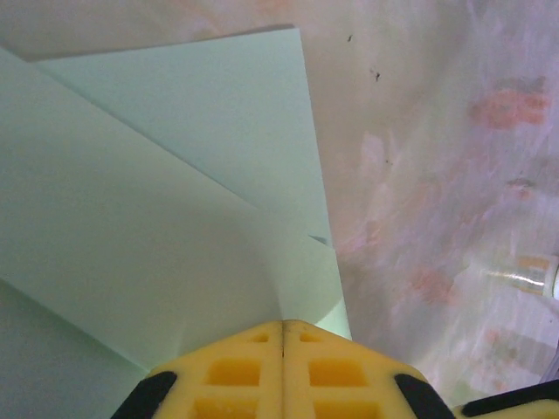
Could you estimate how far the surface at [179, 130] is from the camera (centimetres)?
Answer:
Maybe 6.7 cm.
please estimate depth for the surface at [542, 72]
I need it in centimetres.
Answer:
The surface at [542, 72] sits about 22.6 cm away.
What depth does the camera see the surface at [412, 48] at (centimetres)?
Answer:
Roughly 11.7 cm.
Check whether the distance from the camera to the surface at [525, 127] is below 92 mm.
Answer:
No.
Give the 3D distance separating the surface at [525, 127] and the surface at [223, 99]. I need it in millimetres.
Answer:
Best guess: 229 mm.
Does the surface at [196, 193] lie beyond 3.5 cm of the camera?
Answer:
Yes.
